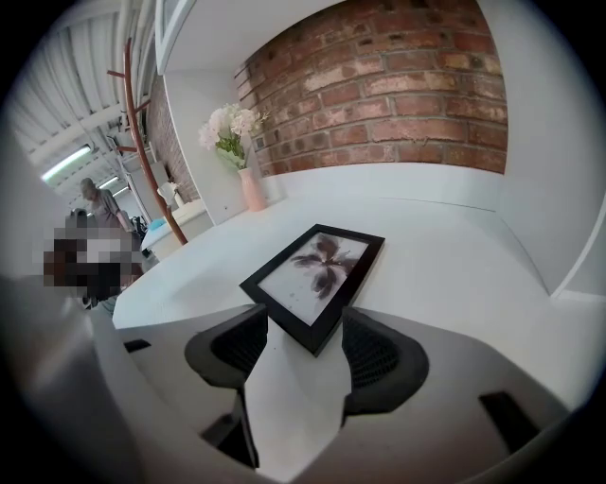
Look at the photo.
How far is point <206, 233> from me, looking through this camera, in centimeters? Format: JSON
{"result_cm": 38.4}
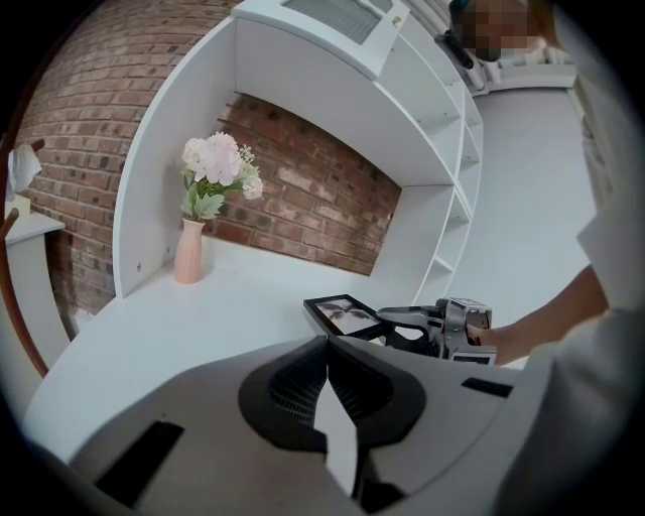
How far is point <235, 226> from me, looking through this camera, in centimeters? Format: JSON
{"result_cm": 44.6}
